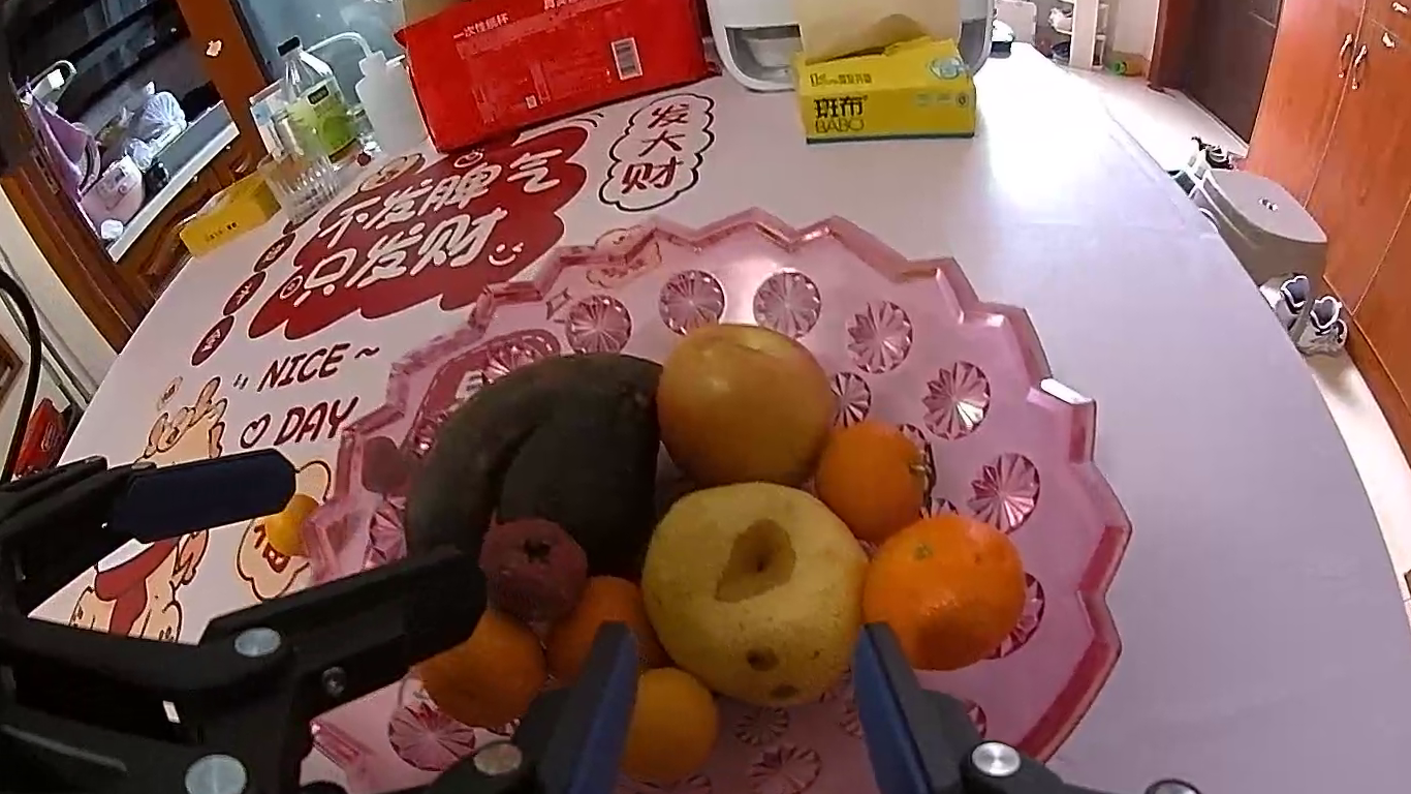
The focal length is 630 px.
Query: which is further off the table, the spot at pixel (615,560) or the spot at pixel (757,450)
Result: the spot at pixel (757,450)
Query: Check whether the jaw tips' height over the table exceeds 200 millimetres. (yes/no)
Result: no
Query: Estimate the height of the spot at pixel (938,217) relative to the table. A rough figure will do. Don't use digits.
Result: zero millimetres
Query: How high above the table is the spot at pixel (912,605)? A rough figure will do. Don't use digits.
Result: sixty-six millimetres
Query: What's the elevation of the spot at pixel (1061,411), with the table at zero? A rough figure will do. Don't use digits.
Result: sixty-seven millimetres
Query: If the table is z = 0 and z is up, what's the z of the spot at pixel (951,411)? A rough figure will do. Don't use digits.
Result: forty-one millimetres
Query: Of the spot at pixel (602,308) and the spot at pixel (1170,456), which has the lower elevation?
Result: the spot at pixel (1170,456)
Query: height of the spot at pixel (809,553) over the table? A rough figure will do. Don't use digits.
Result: sixty millimetres
